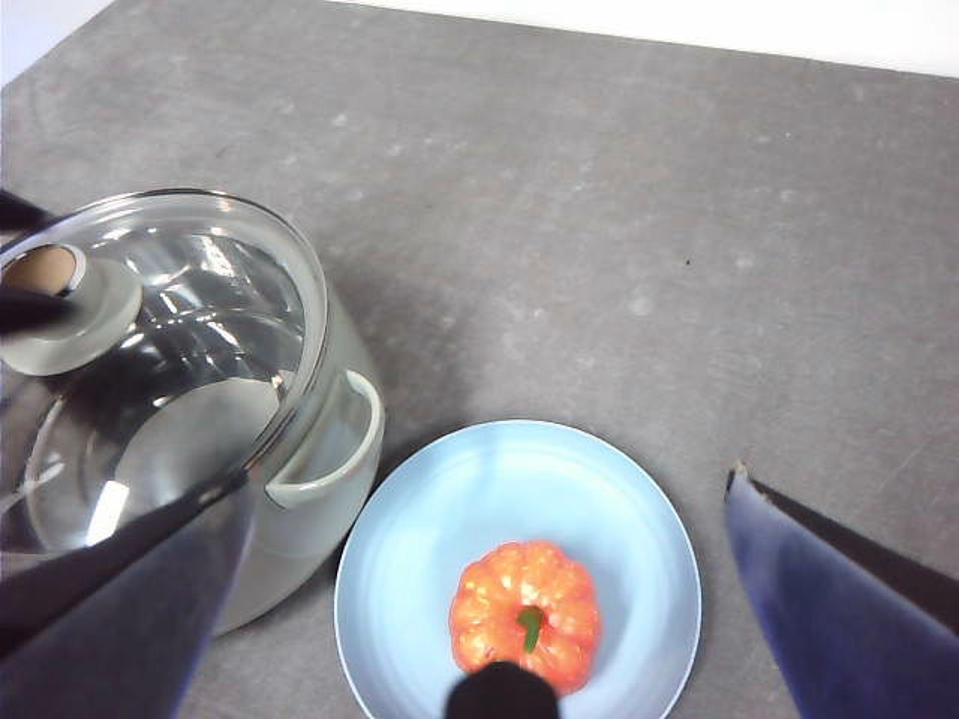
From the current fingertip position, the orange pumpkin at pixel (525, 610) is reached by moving 0.017 m to the right, 0.161 m down and 0.147 m forward.
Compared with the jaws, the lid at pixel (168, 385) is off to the left.
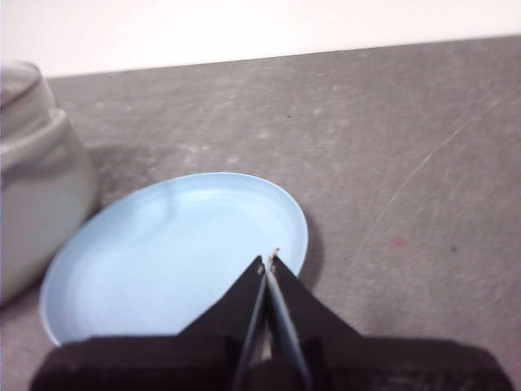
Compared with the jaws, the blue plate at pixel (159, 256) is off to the left.
